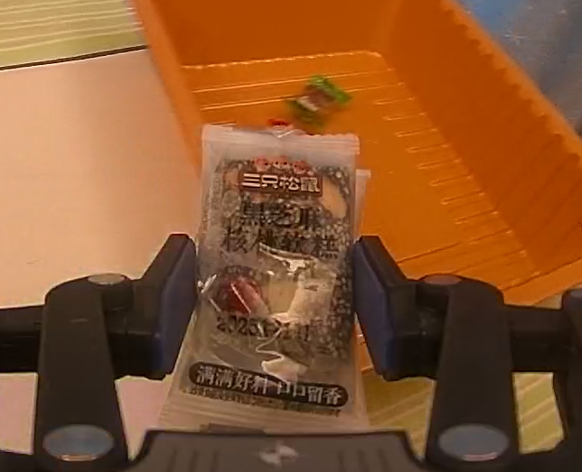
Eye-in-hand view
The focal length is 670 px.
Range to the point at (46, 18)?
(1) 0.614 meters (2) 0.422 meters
(2) 0.422 meters

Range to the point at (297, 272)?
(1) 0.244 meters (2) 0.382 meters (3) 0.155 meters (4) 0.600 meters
(3) 0.155 meters

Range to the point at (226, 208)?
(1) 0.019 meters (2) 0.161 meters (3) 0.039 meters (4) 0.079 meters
(2) 0.161 meters

